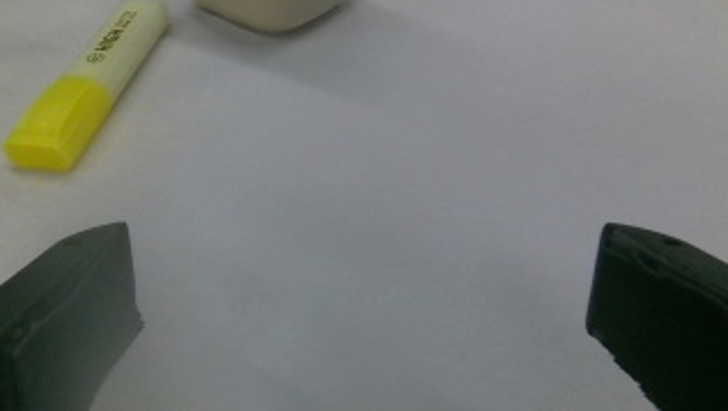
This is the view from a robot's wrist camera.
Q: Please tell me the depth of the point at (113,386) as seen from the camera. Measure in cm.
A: Maybe 12.1 centimetres.
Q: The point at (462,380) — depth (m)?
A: The point at (462,380) sits about 0.133 metres away.
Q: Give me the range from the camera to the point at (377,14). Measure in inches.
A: The depth is 10.8 inches.
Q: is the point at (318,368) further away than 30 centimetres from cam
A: no
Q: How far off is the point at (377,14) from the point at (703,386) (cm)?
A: That's roughly 24.2 centimetres.
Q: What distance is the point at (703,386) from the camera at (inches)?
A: Estimated at 2.9 inches.
